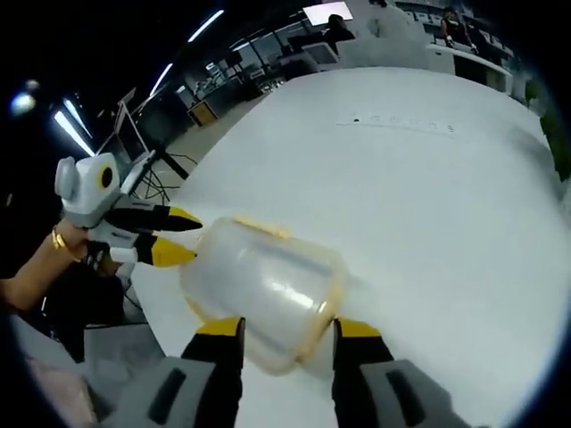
From where this photo was taken, how far away is point (261, 371)? Reply in plain English.

I'd estimate 170 millimetres.

Tell me how far into the scene point (349, 288) sits, measured from the camera. Reply in plain English.

Close to 186 millimetres.

Tell me the distance from the camera to point (243, 104). Reply in plain English.

That's 3545 millimetres.

